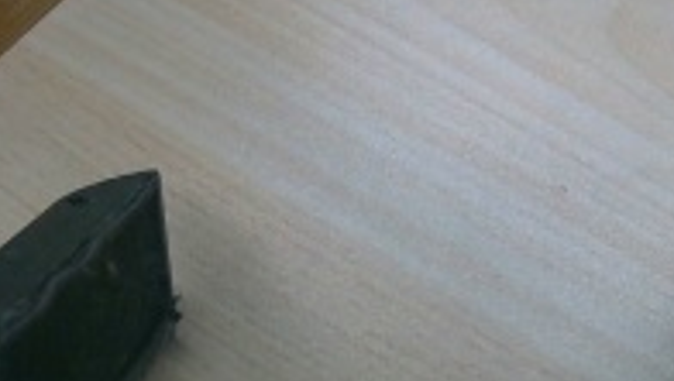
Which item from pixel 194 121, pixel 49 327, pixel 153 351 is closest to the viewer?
pixel 49 327

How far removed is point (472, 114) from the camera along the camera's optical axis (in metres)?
0.114

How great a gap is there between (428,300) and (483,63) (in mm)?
41

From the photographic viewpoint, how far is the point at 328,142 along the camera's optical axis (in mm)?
114

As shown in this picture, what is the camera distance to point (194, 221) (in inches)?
4.35

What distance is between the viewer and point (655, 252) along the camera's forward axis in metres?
0.101

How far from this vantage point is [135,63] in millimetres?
124

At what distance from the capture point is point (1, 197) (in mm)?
115

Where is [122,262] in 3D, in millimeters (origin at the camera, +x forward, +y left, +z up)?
(78, 21, -7)

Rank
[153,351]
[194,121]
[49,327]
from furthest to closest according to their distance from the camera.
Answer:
[194,121]
[153,351]
[49,327]

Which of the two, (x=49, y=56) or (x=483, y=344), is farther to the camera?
(x=49, y=56)

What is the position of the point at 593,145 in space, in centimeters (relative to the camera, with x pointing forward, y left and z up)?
(11.0, -3.9, 0.7)

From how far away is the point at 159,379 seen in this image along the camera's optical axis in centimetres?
10.1

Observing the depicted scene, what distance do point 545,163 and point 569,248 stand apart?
1.4 centimetres

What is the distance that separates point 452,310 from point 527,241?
0.049 ft

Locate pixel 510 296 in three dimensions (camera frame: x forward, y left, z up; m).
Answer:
(0.101, -0.024, -0.015)

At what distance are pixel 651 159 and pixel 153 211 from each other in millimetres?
71

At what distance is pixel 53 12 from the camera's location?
0.130 m

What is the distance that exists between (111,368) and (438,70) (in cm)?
6.8

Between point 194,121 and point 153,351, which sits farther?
point 194,121

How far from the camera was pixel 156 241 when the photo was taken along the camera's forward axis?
0.282ft

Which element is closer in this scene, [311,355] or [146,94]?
[311,355]

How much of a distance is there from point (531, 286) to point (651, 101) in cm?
3.7
